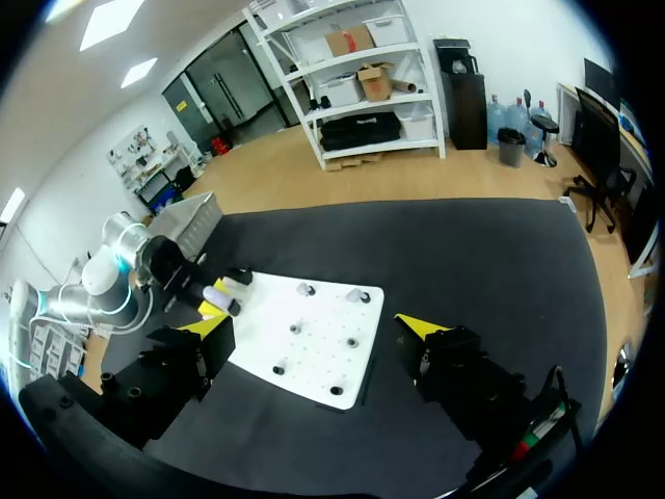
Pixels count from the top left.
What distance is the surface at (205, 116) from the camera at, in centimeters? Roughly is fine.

approx. 379 centimeters

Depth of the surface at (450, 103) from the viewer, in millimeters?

approx. 1402 millimeters

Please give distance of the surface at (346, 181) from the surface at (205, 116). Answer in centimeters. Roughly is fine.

approx. 405 centimeters

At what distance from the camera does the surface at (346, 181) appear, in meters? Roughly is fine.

approx. 1.82 meters

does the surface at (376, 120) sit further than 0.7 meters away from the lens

yes

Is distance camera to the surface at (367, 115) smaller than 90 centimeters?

no

